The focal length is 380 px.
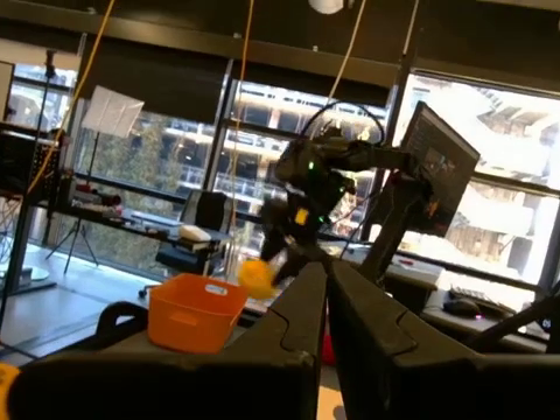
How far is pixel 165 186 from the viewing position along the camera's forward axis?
3462mm

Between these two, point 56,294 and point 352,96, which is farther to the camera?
point 352,96

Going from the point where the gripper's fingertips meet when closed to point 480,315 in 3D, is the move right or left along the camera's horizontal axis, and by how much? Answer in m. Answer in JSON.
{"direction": "right", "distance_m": 0.577}

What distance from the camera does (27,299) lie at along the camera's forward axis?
2.65 meters

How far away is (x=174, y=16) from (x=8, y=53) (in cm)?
167.0

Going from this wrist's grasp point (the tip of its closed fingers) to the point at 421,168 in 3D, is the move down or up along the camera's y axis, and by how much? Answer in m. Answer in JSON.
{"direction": "up", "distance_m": 0.106}

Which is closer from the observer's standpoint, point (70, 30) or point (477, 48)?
point (477, 48)

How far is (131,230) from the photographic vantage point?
2.13m

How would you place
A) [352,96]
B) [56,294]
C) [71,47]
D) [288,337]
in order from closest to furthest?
[288,337] < [56,294] < [352,96] < [71,47]

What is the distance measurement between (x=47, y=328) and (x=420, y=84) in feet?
10.65

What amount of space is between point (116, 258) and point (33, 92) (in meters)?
1.69

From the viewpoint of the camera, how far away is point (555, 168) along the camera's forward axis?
297.2cm

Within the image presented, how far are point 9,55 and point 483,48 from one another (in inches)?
166.64

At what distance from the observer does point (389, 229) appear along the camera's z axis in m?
0.77

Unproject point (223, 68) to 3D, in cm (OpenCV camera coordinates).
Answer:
(-49.6, -124.9, 335.3)

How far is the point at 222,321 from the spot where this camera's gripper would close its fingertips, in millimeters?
524

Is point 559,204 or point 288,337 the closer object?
point 288,337

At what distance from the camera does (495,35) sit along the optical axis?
2.92 meters

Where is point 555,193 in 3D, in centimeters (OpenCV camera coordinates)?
(224.8, -13.8, 297.4)

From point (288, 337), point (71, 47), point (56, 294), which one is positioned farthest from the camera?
point (71, 47)

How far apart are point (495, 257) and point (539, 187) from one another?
2.196 feet

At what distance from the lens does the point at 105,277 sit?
3460 millimetres

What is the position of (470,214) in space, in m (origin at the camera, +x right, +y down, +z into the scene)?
(1.615, 0.035, 3.131)

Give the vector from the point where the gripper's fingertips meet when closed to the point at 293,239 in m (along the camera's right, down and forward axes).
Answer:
(0.008, 0.028, 0.502)

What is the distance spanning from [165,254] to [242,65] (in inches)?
68.11

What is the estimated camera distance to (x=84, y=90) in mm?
3577

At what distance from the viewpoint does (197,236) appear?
2.16 meters
